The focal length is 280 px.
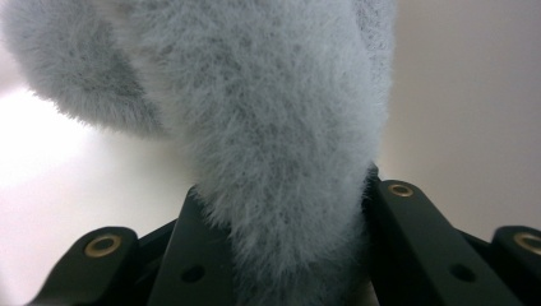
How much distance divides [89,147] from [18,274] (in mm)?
67

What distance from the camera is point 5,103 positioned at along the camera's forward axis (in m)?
0.138

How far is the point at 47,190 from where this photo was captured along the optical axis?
139mm

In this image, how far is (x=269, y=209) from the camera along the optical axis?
64mm

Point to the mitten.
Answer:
(274, 145)

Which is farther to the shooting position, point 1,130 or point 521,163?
point 521,163

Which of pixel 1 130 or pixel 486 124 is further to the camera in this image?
pixel 486 124

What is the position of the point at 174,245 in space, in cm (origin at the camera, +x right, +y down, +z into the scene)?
(-2.0, 1.9, 5.8)

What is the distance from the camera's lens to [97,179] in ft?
0.476

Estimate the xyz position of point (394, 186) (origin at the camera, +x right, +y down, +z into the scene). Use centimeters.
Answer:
(3.6, 1.0, 8.0)

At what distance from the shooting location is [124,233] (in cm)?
6.3

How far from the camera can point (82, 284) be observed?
50mm

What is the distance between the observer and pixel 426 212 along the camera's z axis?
6.8cm

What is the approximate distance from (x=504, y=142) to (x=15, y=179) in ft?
1.112

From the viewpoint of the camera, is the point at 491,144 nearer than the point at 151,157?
No

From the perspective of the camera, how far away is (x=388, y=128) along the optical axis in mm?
202

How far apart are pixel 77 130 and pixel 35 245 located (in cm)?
6.0

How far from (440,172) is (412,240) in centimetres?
18.3
